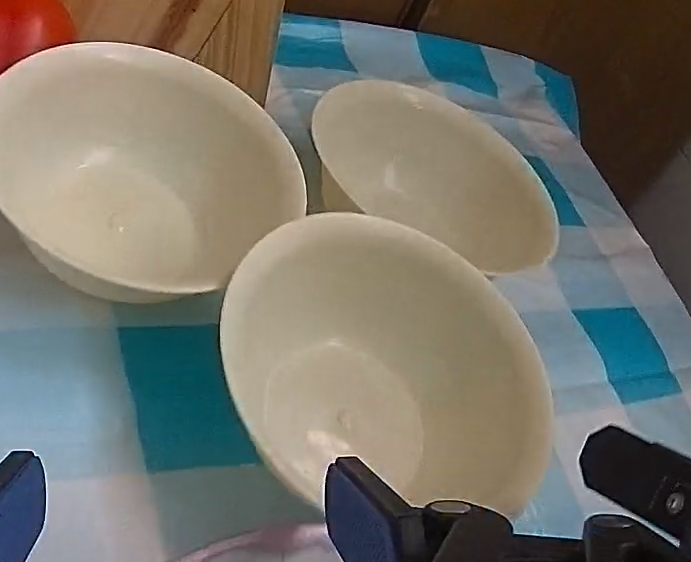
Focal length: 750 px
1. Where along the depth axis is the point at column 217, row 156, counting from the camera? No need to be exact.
Looks like 28 cm.
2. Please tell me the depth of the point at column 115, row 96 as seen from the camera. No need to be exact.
The camera is 27 cm from the point at column 115, row 96.
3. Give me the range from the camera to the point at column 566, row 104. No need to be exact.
Depth: 54 cm.
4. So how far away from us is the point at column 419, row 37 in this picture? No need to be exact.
Around 47 cm.
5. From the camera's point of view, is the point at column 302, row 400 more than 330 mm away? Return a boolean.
False
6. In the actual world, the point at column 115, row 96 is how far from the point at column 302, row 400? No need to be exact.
Estimated: 13 cm.
